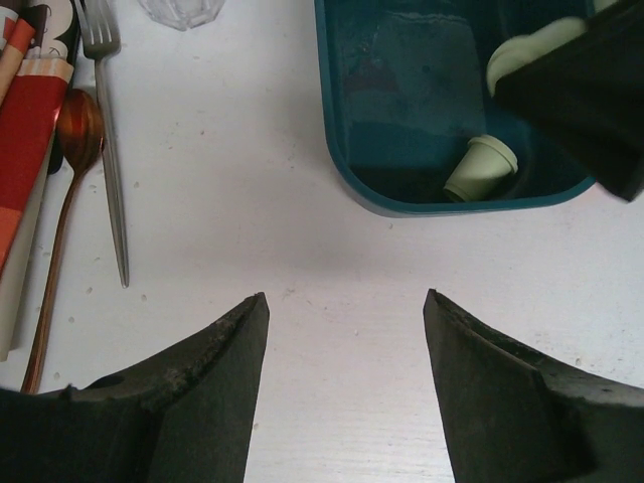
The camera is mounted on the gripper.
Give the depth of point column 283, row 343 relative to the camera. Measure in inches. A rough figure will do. 10 inches.
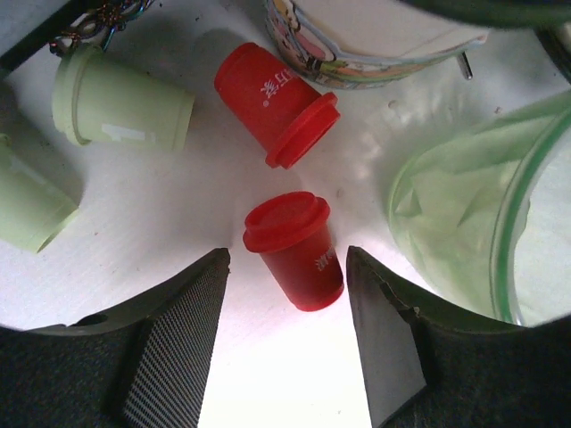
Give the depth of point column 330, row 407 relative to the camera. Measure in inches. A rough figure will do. 7 inches.
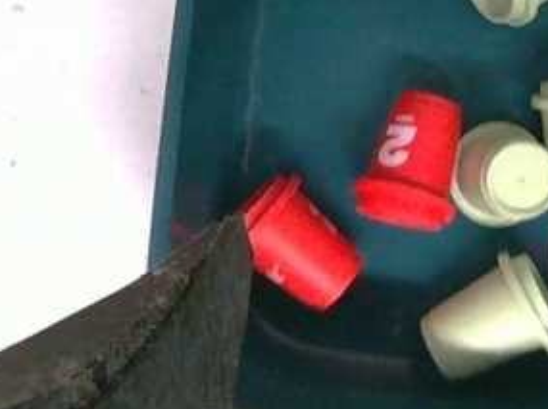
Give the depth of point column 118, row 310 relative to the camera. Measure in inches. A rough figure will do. 4 inches.
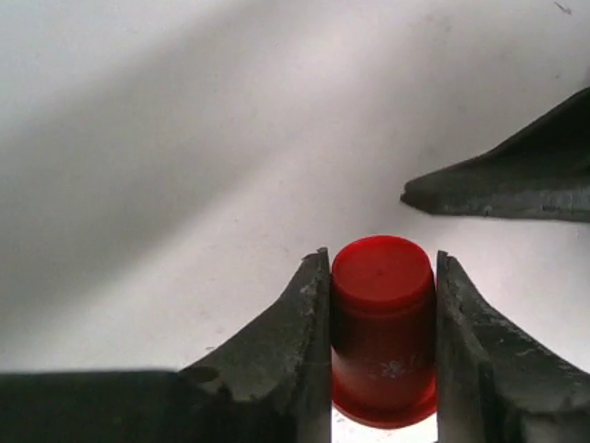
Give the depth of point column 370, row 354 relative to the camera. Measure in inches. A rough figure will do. 5 inches.
